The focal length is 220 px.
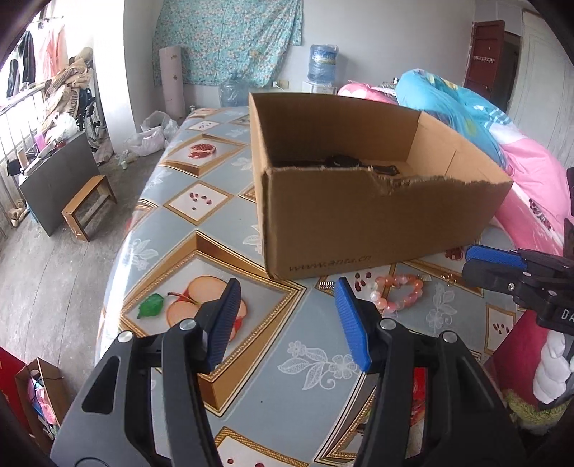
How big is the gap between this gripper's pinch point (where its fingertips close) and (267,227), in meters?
0.039

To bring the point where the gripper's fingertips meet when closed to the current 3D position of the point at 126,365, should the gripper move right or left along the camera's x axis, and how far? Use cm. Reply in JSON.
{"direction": "left", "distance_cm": 5.3}

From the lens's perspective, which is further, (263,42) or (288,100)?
(263,42)

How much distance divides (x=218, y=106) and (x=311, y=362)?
2.210m

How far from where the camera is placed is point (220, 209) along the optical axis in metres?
0.253

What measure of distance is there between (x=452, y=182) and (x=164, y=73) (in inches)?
82.04

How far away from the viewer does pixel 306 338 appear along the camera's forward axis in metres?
0.159

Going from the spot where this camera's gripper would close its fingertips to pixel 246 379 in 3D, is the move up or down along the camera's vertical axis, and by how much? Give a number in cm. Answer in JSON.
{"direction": "down", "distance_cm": 7.6}

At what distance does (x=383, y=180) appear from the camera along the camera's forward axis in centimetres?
12.3

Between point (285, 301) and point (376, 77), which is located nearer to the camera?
point (285, 301)

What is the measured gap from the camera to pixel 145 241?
0.209 metres

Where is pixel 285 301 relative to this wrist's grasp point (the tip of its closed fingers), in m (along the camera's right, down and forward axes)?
(-0.002, 0.027, 0.051)

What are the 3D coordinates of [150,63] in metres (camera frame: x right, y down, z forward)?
(-1.218, -1.462, 1.232)

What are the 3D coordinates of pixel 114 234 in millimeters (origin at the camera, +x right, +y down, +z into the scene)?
(-821, 28, 799)

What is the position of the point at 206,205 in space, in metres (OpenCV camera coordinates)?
(-0.102, -0.028, 0.257)

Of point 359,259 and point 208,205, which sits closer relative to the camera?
point 359,259

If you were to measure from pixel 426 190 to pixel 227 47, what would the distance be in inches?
83.98

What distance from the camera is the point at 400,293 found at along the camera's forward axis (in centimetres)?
18.9

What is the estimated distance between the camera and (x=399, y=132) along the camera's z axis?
0.331m

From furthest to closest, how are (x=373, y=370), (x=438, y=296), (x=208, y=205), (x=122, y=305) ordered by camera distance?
1. (x=208, y=205)
2. (x=438, y=296)
3. (x=122, y=305)
4. (x=373, y=370)

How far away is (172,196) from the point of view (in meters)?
0.264

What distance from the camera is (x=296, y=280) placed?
0.646ft

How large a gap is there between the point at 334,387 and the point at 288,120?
1.049 ft

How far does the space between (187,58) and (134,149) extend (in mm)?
987

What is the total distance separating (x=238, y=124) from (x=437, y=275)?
0.477 meters

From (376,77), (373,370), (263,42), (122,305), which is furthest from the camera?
(376,77)

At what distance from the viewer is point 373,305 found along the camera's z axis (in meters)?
0.091
